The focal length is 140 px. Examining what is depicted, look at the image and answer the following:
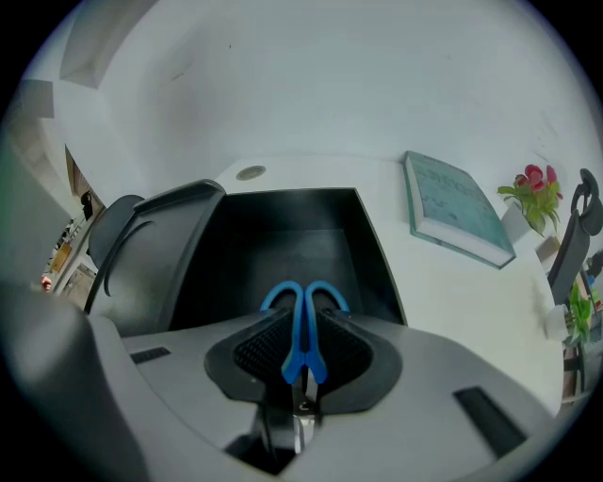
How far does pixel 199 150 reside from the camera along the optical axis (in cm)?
34.0

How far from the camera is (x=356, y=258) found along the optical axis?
125 mm

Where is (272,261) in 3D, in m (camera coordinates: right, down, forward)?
(-0.031, 0.023, 0.142)

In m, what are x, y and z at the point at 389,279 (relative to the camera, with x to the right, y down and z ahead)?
(0.049, 0.023, 0.072)

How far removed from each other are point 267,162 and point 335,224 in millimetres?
262

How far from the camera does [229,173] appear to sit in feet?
0.98

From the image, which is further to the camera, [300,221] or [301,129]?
[301,129]

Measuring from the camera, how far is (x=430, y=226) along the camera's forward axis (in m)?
0.13

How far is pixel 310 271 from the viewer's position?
0.436ft

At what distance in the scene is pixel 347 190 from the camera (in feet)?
0.39

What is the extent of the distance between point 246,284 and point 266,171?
244 millimetres

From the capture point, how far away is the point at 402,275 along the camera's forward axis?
0.414ft

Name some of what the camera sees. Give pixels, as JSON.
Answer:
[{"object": "scissors", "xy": [300, 314]}]

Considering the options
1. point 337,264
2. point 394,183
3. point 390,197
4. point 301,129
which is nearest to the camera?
point 337,264

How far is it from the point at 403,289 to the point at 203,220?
0.19 meters

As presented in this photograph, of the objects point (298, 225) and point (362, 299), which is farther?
point (298, 225)

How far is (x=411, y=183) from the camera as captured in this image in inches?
7.65

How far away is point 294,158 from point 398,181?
0.754 ft
